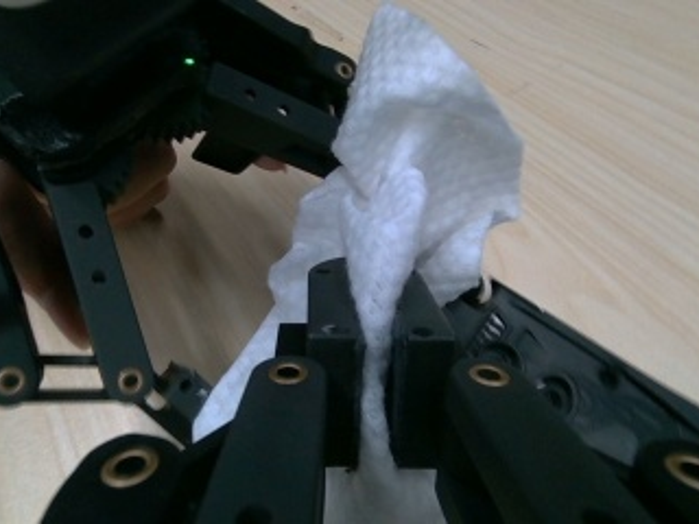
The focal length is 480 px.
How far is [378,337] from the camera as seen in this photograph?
0.083 metres

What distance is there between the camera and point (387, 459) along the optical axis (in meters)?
0.077

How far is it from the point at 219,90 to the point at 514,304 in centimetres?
8.5

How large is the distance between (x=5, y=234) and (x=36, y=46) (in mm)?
47

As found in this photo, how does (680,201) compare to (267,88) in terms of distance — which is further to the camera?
(680,201)

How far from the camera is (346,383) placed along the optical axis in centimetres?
7.4

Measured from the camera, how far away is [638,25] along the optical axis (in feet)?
0.917

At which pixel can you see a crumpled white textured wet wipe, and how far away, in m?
[418, 164], 0.093 m

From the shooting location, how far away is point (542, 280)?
0.570 ft

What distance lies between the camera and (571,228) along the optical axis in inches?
7.43

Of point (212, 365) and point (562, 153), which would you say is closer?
point (212, 365)

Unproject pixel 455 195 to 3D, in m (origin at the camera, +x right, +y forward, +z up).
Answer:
(0.021, 0.099, 0.014)

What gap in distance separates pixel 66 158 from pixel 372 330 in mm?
74

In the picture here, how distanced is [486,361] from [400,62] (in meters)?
0.056

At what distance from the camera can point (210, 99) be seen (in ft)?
0.378

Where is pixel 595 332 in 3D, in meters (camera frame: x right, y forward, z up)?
(0.080, 0.161, -0.023)

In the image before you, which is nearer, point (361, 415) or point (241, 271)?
point (361, 415)

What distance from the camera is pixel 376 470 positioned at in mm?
77
